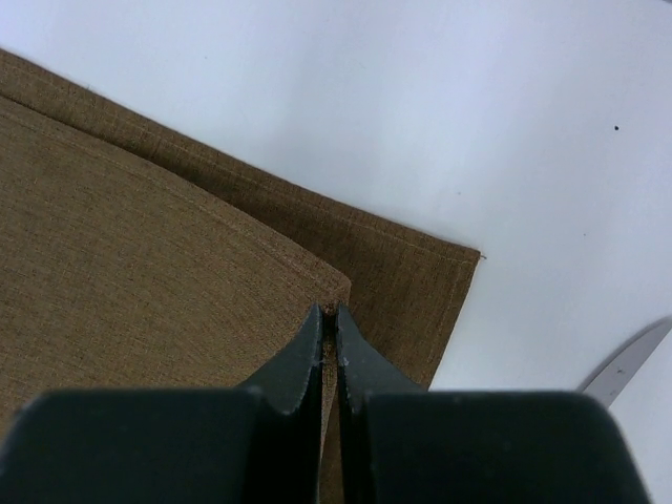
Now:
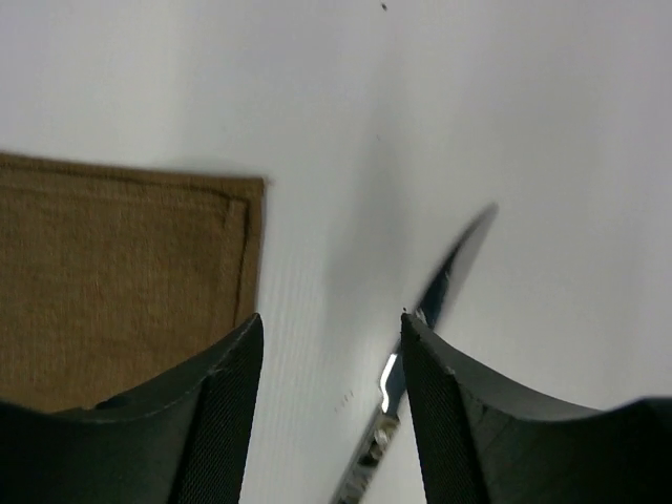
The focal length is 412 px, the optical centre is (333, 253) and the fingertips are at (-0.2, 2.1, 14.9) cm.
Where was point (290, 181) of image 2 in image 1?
[501, 260]
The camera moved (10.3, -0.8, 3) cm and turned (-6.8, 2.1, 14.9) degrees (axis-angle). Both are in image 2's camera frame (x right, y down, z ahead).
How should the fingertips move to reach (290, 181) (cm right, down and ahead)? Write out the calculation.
Same point in image 1: (501, 260)
Lens distortion: small
With the camera's turn undone = (501, 260) rotated by (6.8, -2.1, -14.9) degrees = (475, 170)
Disparity in x = 475 - 290 = 185 px
Pixels from centre = 475 - 333 = 142 px
Depth = (focal length * move right - pixels from centre * move ahead) / disparity = (412 * 10.3 - 142 * 3) / 185 = (4243.6 - 426) / 185 = 3817.6 / 185 = 20.6 cm
Right of the camera = (x - centre x) * depth / focal length = (290 - 333) * 20.6 / 412 = -2.2 cm
Down from the camera = (y - centre y) * depth / focal length = (181 - 253) * 20.6 / 412 = -3.6 cm
Offset = (right, down, depth) - fingertips = (-2.2, -3.6, 20.6) - (-0.2, 2.1, 14.9) = (-2.0, -5.7, 5.7) cm
Is that point where the fingertips would close? no
